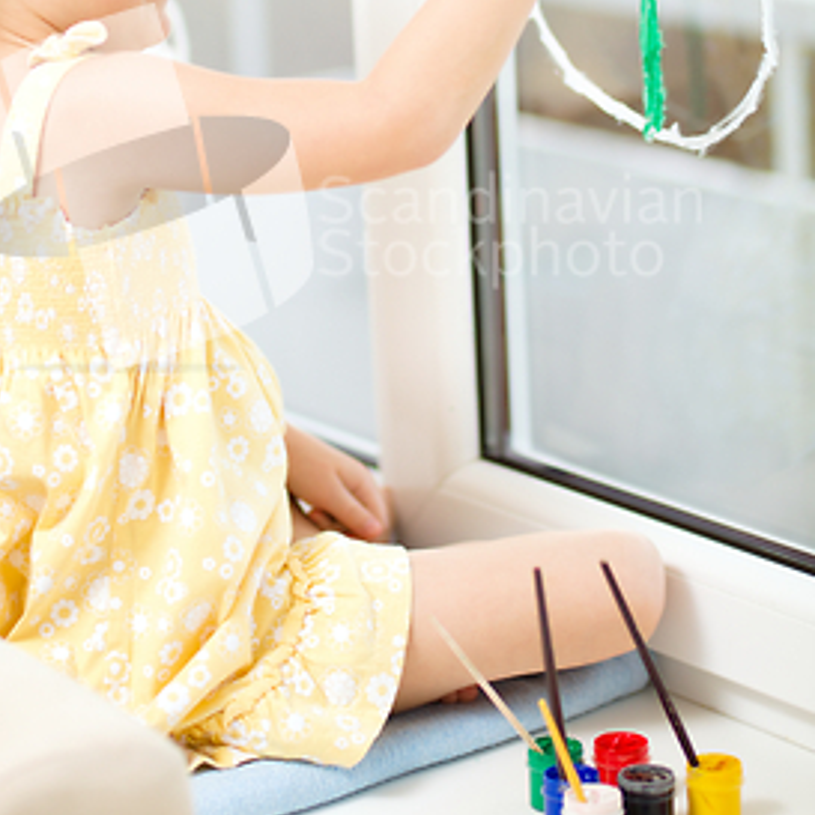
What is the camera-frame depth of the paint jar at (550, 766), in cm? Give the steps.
Opposite edges: (580, 742), (529, 803)
Actual span across the line of sight ≈ 4.0 cm
Span in the image = √((580 - 529)² + (803 - 742)²) = 80 px
Focal length ≈ 3900 px
Depth = focal length × actual span / span in the image = 3900 × 4.0 / 80 = 195.0 cm
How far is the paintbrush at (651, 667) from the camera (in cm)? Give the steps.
Opposite edges: (601, 562), (697, 766)
Actual span across the line of sight ≈ 11.3 cm
Span in the image = √((697 - 601)² + (766 - 562)²) = 225 px
Depth = focal length × actual span / span in the image = 3900 × 11.3 / 225 = 195.9 cm
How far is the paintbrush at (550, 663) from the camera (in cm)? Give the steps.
Opposite edges: (537, 566), (560, 732)
Actual span across the line of sight ≈ 8.4 cm
Span in the image = √((560 - 537)² + (732 - 566)²) = 168 px
Depth = focal length × actual span / span in the image = 3900 × 8.4 / 168 = 195.0 cm
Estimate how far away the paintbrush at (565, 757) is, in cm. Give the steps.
Opposite edges: (541, 698), (583, 803)
Actual span across the line of sight ≈ 5.6 cm
Span in the image = √((583 - 541)² + (803 - 698)²) = 113 px
Depth = focal length × actual span / span in the image = 3900 × 5.6 / 113 = 193.3 cm
